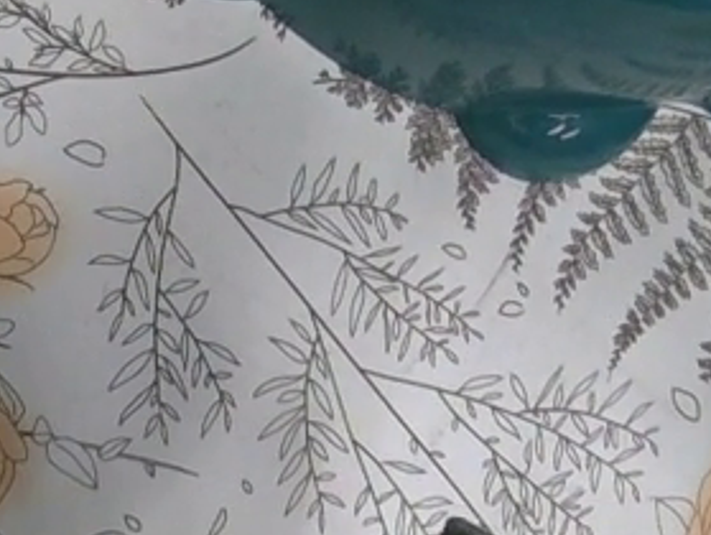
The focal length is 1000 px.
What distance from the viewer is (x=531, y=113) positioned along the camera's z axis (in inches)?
7.53

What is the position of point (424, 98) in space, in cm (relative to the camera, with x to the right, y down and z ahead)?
(1.2, -3.0, 19.0)

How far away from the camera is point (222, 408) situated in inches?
7.14

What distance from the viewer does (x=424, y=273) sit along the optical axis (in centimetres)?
19.4

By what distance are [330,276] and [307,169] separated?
20 millimetres

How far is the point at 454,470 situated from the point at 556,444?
2.3cm

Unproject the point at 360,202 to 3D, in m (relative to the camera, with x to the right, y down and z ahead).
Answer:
(0.000, -0.011, 0.189)

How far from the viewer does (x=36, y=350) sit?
168 mm

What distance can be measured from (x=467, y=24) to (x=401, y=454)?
0.265 ft

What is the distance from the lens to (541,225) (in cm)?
20.3

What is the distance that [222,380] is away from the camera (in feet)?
0.594

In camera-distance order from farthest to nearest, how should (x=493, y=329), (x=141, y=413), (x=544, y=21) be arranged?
1. (x=493, y=329)
2. (x=141, y=413)
3. (x=544, y=21)

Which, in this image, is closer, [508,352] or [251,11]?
[251,11]

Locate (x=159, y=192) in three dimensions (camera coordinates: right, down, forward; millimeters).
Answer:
(-34, -13, 175)

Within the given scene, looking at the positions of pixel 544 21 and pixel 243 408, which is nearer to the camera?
pixel 544 21

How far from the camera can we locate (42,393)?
6.65 inches

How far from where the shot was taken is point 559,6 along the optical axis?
0.488 feet

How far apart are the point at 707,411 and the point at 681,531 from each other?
0.026 meters

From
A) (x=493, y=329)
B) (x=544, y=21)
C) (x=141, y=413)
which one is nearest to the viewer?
(x=544, y=21)

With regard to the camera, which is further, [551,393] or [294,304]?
[551,393]

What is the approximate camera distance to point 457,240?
0.196 meters

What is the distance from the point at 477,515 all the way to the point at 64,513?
0.083 metres

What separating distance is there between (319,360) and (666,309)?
0.074 meters
